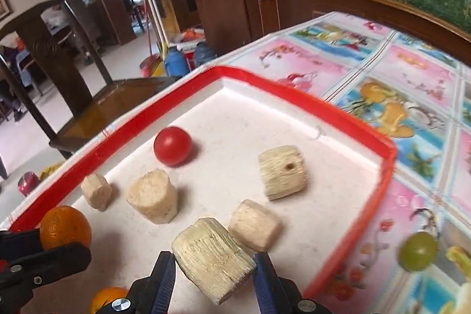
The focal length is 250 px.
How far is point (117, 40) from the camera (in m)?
2.855
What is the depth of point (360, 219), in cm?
12.3
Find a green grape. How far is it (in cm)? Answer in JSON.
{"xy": [418, 251], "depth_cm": 10.7}
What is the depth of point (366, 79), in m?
0.235
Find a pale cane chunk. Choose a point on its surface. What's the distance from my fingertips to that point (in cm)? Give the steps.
Where the fingertips would meet: at (212, 261), depth: about 12.9 cm
Pale cane chunk: at (211, 260), depth: about 10.9 cm
Ahead = object depth - fingertip depth = 10.9 - 12.9 = -2.0 cm
Right of the fingertips: about -0.1 cm
Down from the fingertips: about -0.6 cm
Straight-line distance = sqrt(ahead^2 + right^2 + down^2) = sqrt((-2.0)^2 + (-0.1)^2 + (-0.6)^2) = 2.1 cm
